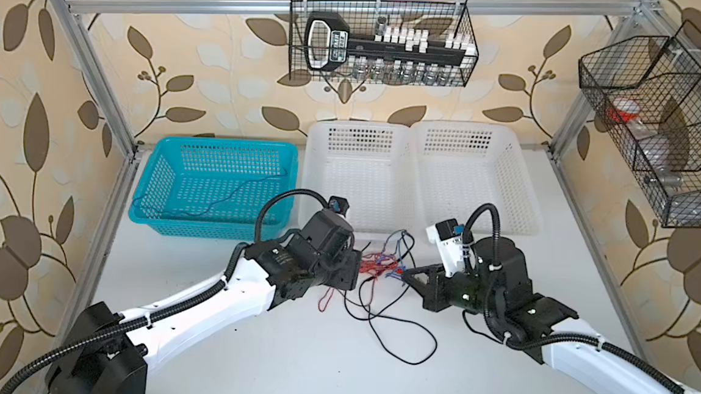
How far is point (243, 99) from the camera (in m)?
1.144
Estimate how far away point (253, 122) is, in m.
1.203
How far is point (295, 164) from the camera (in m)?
1.054
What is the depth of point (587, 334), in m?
0.549
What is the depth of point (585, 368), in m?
0.526
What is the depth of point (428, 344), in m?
0.884
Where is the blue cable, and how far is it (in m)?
(244, 186), 1.143 m
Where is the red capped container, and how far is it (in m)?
(621, 110), 0.818 m
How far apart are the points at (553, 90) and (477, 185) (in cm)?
29.4
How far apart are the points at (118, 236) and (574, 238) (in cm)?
107.2
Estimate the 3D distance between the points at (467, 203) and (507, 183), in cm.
10.6
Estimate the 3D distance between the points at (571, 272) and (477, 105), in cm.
45.6
